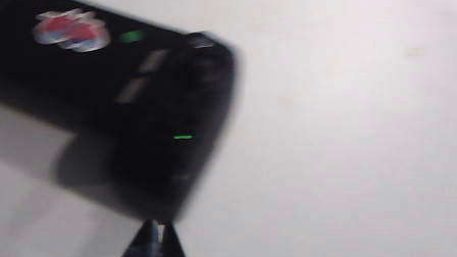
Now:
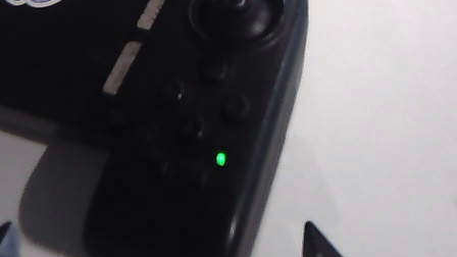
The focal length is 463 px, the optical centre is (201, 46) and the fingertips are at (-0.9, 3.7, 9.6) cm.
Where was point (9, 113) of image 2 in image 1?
[61, 107]
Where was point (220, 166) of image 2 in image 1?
[178, 139]
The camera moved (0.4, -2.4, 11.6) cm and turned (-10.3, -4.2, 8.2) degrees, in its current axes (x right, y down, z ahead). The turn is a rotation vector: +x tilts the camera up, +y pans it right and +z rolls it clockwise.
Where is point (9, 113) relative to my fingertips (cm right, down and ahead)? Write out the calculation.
In image 1: (61, 107)
Lens distortion: small
Without the rotation = (61, 107) rotated by (10.3, 4.2, -8.2) degrees = (102, 40)
Shift in x = 102 - 9 = 93 px
Pixels from centre = 102 - 201 = -99 px
Depth = (focal length * move right - pixels from centre * move ahead) / shift = (463 * 0.4 - (-99) * 11.6) / 93 = (185.2 - (-1148.4)) / 93 = 1333.6 / 93 = 14.3 cm
Right of the camera = (x - centre x) * depth / focal length = (9 - 201) * 14.3 / 463 = -5.9 cm
Down from the camera = (y - centre y) * depth / focal length = (113 - 46) * 14.3 / 463 = 2.1 cm
From the fingertips = (right, down, depth) - fingertips = (-5.9, 2.1, 14.3) - (-0.9, 3.7, 9.6) = (-5.0, -1.6, 4.7) cm
Is that point where the fingertips would close? no
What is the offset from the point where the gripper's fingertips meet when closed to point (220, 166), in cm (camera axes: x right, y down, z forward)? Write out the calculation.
In image 1: (178, 139)
Lens distortion: small
Without the rotation = (178, 139) rotated by (10.3, 4.2, -8.2) degrees = (219, 55)
Shift in y = 55 - 166 = -111 px
Pixels from centre = 55 - 46 = 9 px
Depth = (focal length * move down - pixels from centre * move ahead) / shift = (463 * (-2.4) - 9 * 11.6) / (-111) = (-1111.2 - 104.4) / (-111) = -1215.6 / (-111) = 11.0 cm
Right of the camera = (x - centre x) * depth / focal length = (220 - 201) * 11.0 / 463 = 0.5 cm
Down from the camera = (y - centre y) * depth / focal length = (166 - 46) * 11.0 / 463 = 2.9 cm
From the fingertips = (right, down, depth) - fingertips = (0.5, 2.9, 11.0) - (-0.9, 3.7, 9.6) = (1.4, -0.8, 1.4) cm
Is that point where the fingertips would close? no
